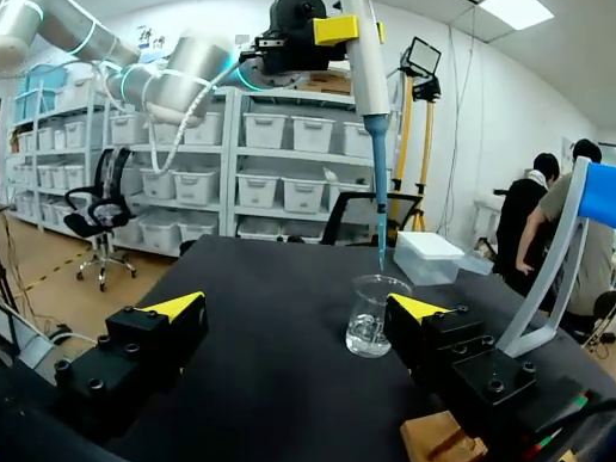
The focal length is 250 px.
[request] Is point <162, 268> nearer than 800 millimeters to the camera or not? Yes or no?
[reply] No
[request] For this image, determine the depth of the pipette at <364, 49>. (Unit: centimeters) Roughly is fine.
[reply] The camera is 16 centimeters from the pipette at <364, 49>.
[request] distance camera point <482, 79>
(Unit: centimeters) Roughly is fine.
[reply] Looks like 192 centimeters.
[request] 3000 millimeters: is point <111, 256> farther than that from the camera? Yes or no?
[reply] No
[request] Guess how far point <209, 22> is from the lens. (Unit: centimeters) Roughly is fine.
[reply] Looks like 166 centimeters.
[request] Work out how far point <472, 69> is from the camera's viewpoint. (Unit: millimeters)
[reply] 1889 millimeters, roughly.
